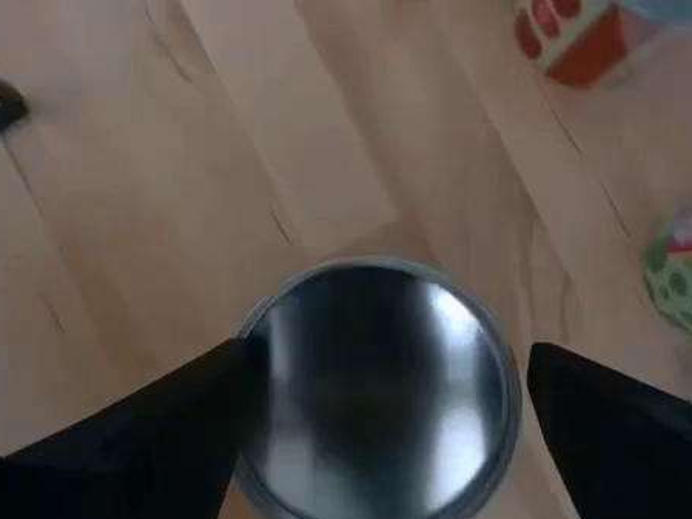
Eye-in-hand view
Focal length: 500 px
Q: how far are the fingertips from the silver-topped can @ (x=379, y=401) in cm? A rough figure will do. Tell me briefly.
Distance is 1 cm.
